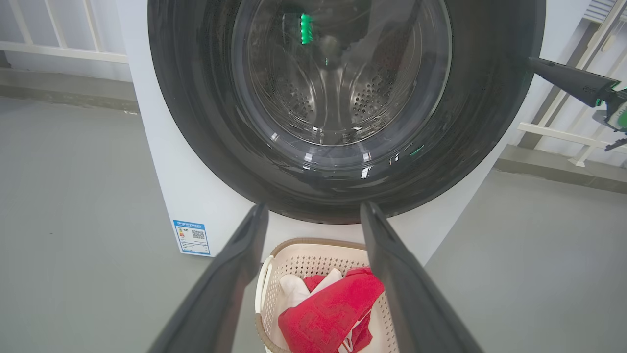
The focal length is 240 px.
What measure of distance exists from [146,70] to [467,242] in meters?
0.932

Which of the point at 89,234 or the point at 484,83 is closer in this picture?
the point at 484,83

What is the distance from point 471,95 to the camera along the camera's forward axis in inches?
12.19

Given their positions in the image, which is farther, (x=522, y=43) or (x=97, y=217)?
(x=97, y=217)

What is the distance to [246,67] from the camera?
1.163 ft

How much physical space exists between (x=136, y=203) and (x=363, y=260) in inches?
26.63

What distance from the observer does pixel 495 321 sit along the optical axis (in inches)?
21.46

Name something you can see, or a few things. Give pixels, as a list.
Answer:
- glass [337,84]

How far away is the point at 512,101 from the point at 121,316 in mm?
756

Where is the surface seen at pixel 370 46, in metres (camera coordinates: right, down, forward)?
(0.081, -0.179, 0.339)

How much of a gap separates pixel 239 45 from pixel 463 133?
338 mm

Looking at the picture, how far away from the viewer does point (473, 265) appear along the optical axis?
68.3 cm

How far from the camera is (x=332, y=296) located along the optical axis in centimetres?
42.3

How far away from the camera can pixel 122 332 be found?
432mm

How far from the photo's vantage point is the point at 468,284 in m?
0.625

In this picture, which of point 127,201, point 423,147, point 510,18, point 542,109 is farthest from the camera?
point 542,109

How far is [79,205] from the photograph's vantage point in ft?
2.176

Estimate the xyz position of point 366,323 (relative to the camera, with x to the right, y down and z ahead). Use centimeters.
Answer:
(10.9, 31.3, 48.5)
